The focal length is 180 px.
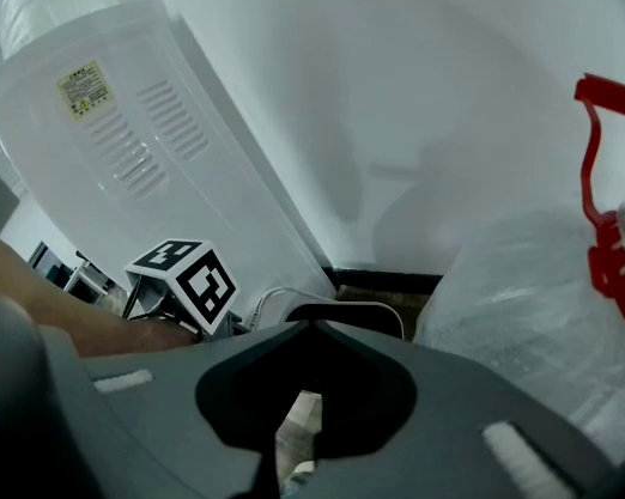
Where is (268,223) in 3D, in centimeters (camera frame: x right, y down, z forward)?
(-8.3, -4.9, 33.4)

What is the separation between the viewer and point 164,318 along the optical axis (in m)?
0.14

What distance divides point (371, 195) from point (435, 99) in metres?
0.17

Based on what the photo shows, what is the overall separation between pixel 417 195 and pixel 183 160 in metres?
0.34

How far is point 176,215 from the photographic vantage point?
0.21 metres

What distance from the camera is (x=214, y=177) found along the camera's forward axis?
23.7 cm

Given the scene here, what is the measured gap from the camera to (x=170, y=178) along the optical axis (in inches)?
7.46

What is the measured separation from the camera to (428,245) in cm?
32.2

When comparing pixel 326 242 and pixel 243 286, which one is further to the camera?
pixel 326 242

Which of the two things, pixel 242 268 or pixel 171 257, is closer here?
pixel 171 257

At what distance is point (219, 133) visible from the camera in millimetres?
226

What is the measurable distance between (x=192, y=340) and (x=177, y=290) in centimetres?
5.1

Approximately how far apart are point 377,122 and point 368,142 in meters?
0.03

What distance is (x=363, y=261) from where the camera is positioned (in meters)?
0.46

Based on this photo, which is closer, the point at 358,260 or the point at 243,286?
the point at 243,286

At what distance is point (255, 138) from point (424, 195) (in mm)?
297

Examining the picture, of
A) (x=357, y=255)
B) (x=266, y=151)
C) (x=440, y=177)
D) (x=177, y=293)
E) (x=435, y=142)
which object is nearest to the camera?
(x=177, y=293)

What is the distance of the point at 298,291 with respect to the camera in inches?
16.88

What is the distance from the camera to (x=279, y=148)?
27.8 cm

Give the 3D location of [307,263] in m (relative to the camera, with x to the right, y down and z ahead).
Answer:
(-0.013, 0.036, 0.445)

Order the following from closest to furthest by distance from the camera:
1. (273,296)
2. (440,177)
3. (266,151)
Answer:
(440,177), (266,151), (273,296)

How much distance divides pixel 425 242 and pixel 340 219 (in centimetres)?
17.7

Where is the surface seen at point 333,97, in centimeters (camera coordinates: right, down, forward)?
(2.5, -19.0, 18.2)
